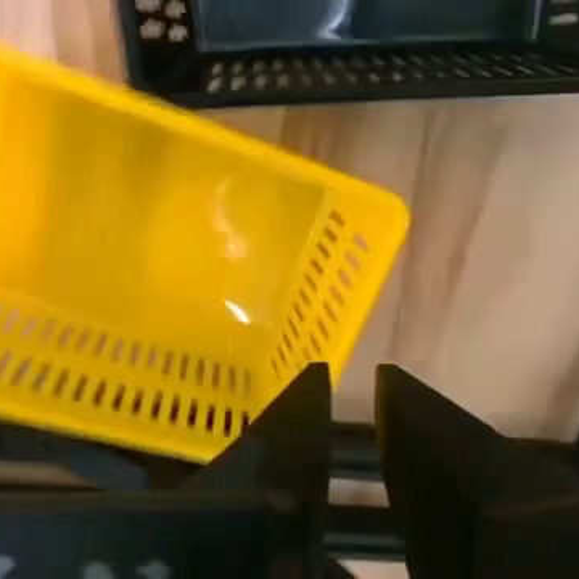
Say the yellow basket at 111,262 is blown leftward. Does it drift toward the middle or the edge of the image?
1) the middle 2) the edge
-> 2
Which side edge of the image, right or left, would the yellow basket at 111,262 reach first if pushed sideways along the shortest route out?
1) left 2) right
-> 1
